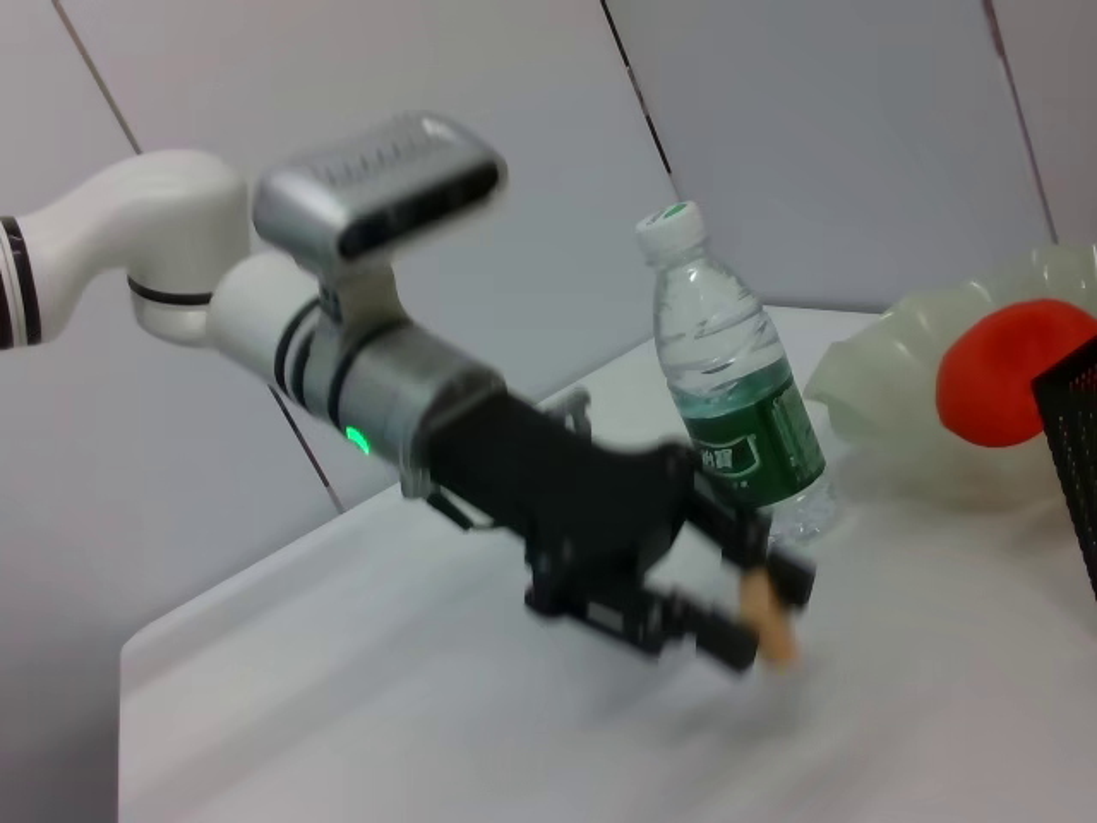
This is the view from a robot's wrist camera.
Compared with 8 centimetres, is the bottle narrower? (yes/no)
Yes
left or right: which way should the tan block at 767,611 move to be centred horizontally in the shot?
left
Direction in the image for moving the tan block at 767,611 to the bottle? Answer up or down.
up
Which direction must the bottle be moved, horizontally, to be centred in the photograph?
left
